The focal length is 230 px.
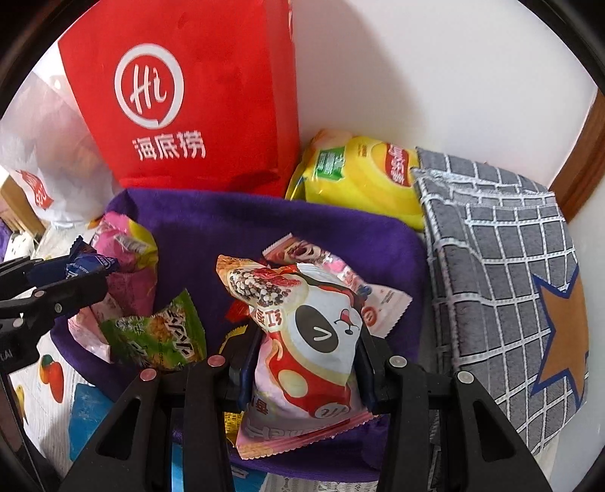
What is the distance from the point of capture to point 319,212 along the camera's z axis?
0.199 m

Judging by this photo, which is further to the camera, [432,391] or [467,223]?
[467,223]

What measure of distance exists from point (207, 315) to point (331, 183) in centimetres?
16.1

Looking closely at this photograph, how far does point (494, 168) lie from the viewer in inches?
7.80

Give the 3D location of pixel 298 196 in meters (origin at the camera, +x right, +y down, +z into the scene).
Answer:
(-0.008, -0.057, 0.215)

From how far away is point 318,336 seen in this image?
79mm

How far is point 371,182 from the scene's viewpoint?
0.210 meters

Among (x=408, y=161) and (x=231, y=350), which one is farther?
(x=408, y=161)

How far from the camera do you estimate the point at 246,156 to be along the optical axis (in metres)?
0.175

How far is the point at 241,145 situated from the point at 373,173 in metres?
0.127

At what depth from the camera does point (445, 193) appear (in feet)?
0.581

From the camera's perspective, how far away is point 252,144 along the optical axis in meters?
0.165

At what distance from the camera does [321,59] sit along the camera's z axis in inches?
7.17

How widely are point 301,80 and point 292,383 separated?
0.276 m

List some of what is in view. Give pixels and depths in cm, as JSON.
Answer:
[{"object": "purple cloth", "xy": [265, 223], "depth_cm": 21.4}, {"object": "yellow chip bag", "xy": [359, 170], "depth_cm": 21.2}, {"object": "green packet", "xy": [159, 341], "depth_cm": 12.9}, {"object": "grey checked cloth", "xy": [499, 273], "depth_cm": 17.0}, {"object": "pink panda packet", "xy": [314, 341], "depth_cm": 7.8}]

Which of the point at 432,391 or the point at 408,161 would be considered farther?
the point at 408,161

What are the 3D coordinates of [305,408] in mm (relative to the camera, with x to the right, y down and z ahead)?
(0, 51, 68)

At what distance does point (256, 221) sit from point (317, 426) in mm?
181
